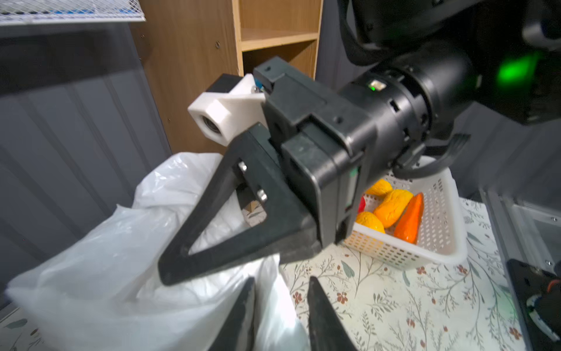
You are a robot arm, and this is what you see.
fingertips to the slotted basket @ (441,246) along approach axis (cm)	17.3
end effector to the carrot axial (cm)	22.8
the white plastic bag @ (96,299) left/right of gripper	left
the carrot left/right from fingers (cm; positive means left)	-24.5
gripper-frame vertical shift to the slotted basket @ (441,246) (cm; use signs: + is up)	-15.1
